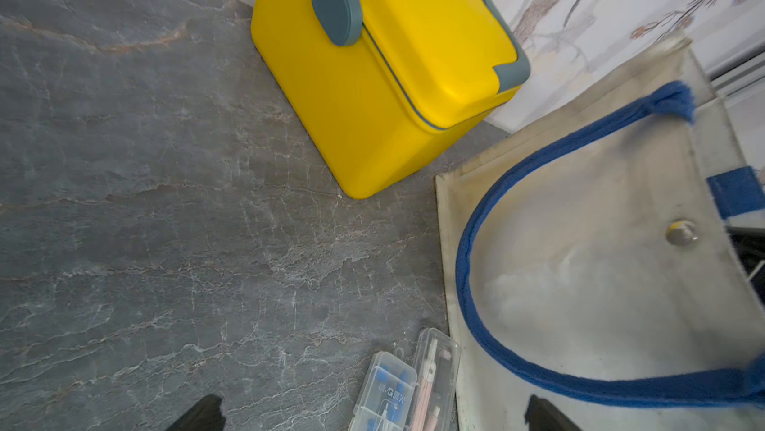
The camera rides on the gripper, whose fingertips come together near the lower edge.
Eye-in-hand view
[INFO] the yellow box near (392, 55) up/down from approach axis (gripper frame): up by 0.099 meters
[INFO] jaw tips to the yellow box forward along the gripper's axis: 0.166 meters
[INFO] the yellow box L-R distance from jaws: right by 0.012 meters
